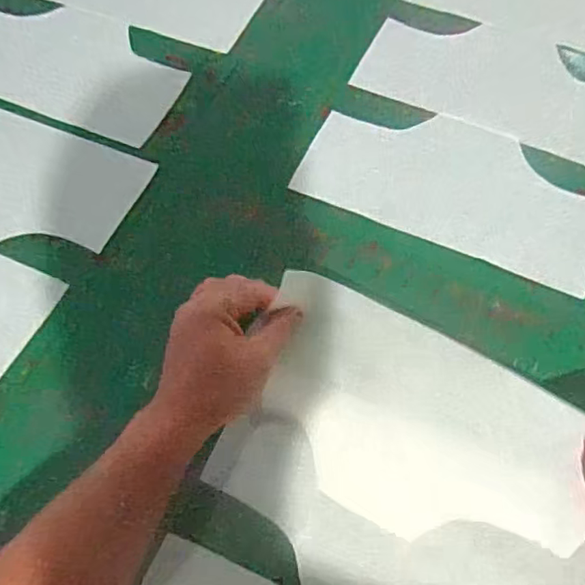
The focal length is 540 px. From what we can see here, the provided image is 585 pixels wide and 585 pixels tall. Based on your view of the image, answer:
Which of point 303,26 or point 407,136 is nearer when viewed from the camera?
point 407,136

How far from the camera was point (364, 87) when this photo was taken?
2.195 feet

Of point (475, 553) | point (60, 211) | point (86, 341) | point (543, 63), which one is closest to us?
point (475, 553)

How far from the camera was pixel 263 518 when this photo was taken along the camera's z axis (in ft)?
1.464

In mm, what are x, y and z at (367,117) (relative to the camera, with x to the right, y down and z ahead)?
(90, -205, 650)

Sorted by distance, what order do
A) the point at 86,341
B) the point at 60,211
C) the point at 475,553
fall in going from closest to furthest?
the point at 475,553 → the point at 86,341 → the point at 60,211

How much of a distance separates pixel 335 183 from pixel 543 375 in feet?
0.946

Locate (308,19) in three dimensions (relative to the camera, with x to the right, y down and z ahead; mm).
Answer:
(22, -353, 727)

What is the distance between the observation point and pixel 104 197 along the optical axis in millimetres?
598

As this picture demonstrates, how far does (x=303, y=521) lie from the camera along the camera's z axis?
1.448 feet

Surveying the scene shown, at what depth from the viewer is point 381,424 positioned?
454mm

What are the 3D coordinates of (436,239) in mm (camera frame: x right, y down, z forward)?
(151, -55, 562)

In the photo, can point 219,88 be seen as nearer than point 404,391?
No

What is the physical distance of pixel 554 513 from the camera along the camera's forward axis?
403 mm

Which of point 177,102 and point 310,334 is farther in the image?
point 177,102

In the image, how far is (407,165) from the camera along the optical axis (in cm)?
59.7

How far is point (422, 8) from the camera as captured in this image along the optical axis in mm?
706

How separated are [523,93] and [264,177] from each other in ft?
1.090

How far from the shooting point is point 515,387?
16.48 inches

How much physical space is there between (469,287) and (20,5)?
0.691m

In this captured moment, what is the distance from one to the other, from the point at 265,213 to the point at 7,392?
0.301 m

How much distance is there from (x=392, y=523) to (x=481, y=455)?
0.093 metres

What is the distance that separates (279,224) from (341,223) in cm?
6.5
